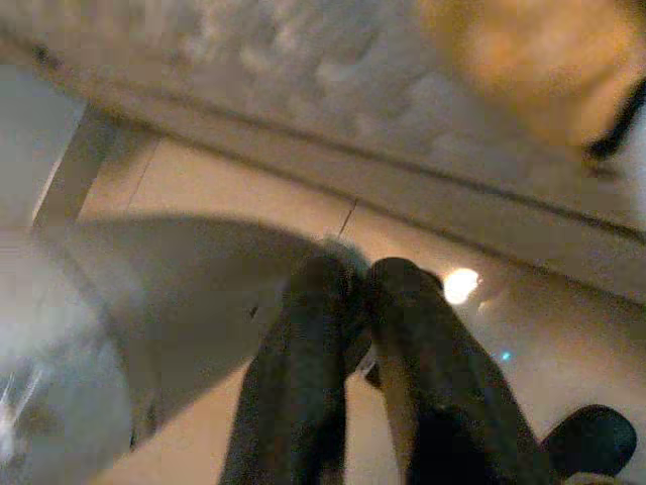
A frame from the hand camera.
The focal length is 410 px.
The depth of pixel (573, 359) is 19.8 in.
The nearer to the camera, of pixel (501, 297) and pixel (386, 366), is pixel (386, 366).
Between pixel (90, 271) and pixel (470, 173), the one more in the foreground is pixel (90, 271).
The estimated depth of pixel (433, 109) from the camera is 8.1 in.
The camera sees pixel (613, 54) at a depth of 4.6 in.
